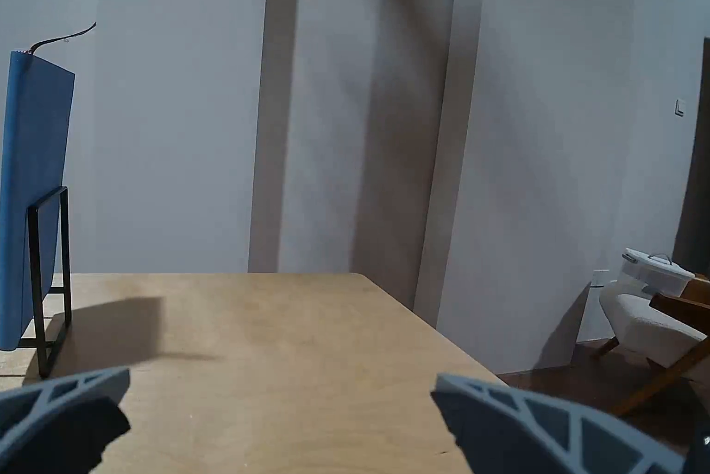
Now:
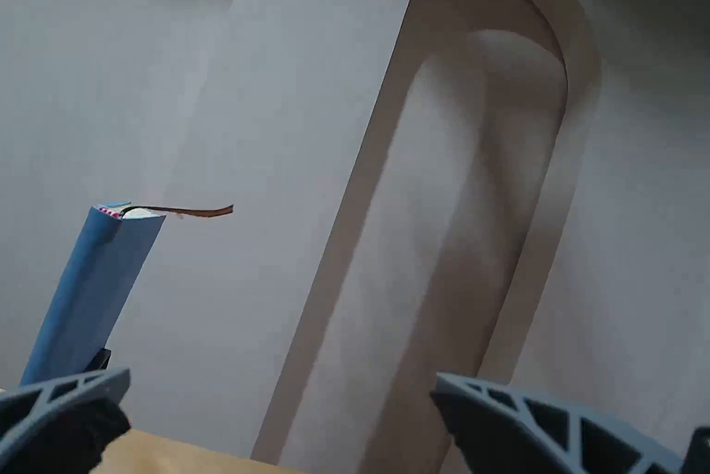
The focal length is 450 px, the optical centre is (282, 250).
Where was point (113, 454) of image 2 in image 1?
[102, 288]
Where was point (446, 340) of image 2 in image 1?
[394, 173]
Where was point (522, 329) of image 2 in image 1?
[459, 145]
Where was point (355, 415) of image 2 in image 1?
[329, 260]
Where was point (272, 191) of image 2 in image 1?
[193, 73]
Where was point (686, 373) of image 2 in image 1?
[631, 158]
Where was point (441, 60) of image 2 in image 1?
out of view
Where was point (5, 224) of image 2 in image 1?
out of view
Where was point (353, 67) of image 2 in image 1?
out of view
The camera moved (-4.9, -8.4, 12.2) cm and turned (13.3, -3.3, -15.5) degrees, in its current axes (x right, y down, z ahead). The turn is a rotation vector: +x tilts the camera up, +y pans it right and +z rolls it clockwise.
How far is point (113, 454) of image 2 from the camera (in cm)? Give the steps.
Same point in image 1: (102, 288)
Lens distortion: too large to triangulate
Depth ≈ 42.7 cm
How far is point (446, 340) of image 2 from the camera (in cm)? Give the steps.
Same point in image 1: (394, 173)
Lens distortion: small
Corrected for the turn = (394, 173) rotated by (-13.3, 3.3, 15.5) degrees = (424, 313)
Parallax in y = 313 - 340 = -27 px
Pixels from centre = 313 - 250 = 63 px
Depth = (focal length * move down - pixels from centre * move ahead) / parallax = (450 * (-8.4) - 63 * 12.2) / (-27) = (-3780 - 768.6) / (-27) = -4548.6 / (-27) = 168.5 cm
